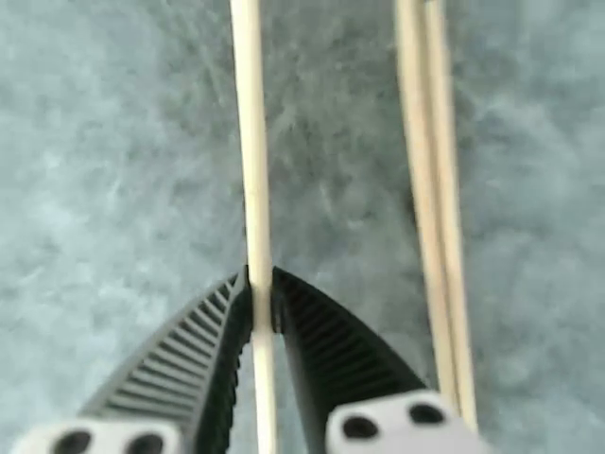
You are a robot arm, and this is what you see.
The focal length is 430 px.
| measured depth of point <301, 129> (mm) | 128 |
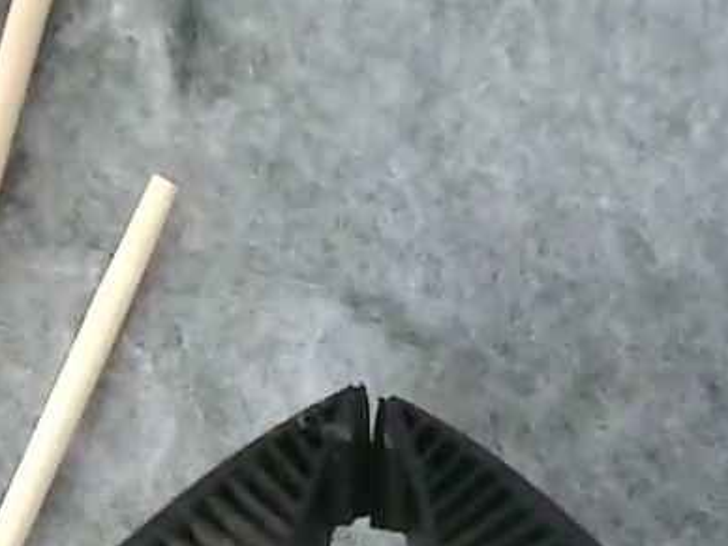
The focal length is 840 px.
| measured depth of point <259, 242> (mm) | 145 |
